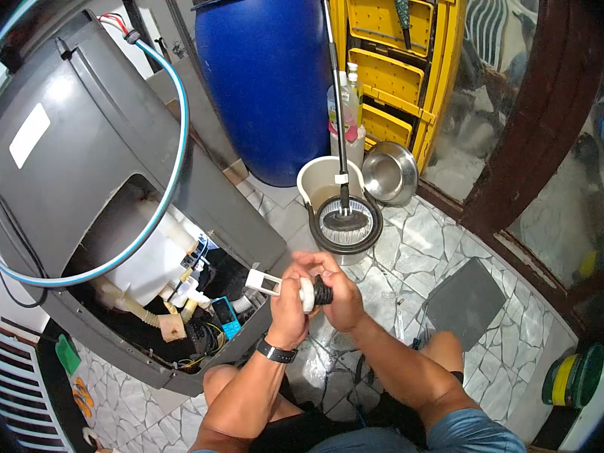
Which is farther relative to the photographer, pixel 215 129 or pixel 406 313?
pixel 215 129

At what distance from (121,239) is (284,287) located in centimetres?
36.8

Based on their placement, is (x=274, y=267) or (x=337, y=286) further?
(x=274, y=267)

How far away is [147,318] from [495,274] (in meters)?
1.34

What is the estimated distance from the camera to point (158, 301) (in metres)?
0.54

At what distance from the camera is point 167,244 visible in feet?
1.49

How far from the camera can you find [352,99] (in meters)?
0.75

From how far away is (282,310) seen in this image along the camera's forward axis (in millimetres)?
317

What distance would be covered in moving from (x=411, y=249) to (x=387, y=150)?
17.53 inches

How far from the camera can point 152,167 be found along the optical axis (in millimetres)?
327

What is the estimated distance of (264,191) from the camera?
119.0 centimetres

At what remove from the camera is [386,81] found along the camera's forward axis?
715 mm

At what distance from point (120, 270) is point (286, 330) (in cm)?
39.7

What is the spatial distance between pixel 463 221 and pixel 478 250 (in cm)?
16.3

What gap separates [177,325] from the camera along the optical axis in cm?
47.7

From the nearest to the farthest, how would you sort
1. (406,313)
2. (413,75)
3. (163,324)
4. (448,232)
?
(163,324), (413,75), (406,313), (448,232)

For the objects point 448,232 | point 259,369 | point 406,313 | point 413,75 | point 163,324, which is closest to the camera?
point 259,369

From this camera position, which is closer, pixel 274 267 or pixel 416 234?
pixel 274 267

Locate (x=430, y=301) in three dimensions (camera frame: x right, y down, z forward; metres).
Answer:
(0.522, 0.304, 0.803)

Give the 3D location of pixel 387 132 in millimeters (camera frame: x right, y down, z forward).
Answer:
(373, -410, 908)

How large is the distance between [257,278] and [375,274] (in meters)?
0.69

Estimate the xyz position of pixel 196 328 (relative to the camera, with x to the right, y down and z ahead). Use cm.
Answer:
(-35.2, 34.0, 66.5)

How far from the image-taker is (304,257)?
369 millimetres
